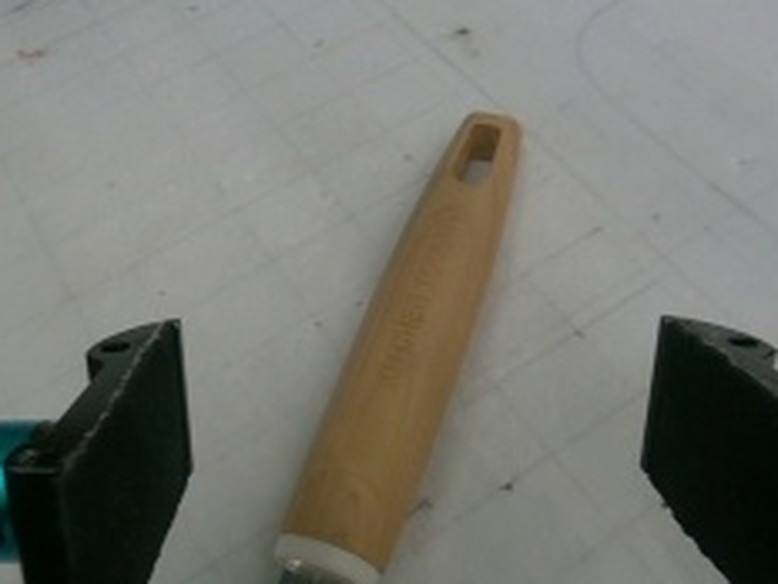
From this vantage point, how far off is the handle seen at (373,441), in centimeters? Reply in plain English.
Looking through the camera, the handle seen at (373,441) is about 13.7 cm away.
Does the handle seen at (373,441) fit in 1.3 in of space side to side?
yes
